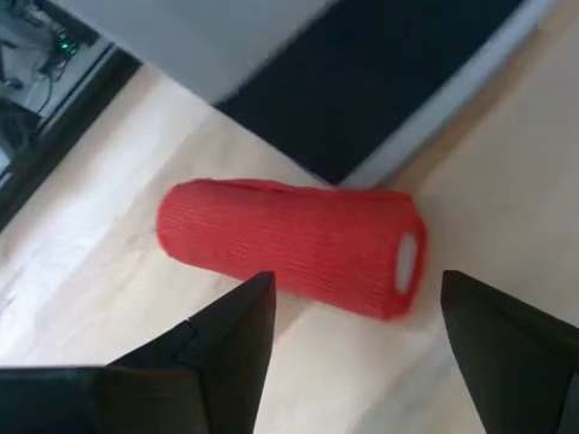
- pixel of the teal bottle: Not in this picture
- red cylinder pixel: 290,247
